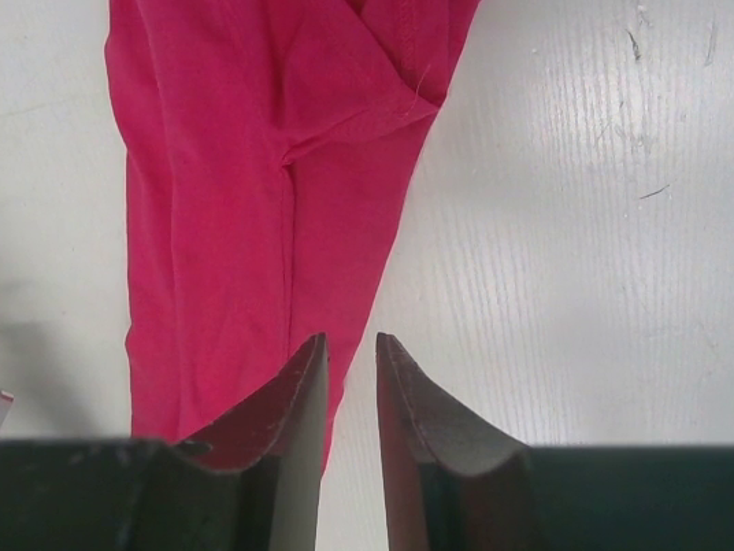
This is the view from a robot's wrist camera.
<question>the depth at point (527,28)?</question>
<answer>The camera is separated from point (527,28) by 9.5 inches.</answer>
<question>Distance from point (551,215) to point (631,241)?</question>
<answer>The Euclidean distance from point (631,241) to point (551,215) measures 1.6 inches.</answer>
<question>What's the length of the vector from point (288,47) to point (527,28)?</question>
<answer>The distance separating point (288,47) and point (527,28) is roughly 4.4 inches.</answer>
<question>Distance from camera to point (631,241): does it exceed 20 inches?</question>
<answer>no</answer>
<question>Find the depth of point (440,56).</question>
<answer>The depth of point (440,56) is 9.3 inches.</answer>
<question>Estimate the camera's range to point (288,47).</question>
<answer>Looking through the camera, point (288,47) is about 10.0 inches away.</answer>
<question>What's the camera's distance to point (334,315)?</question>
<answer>The camera is separated from point (334,315) by 12.3 inches.</answer>
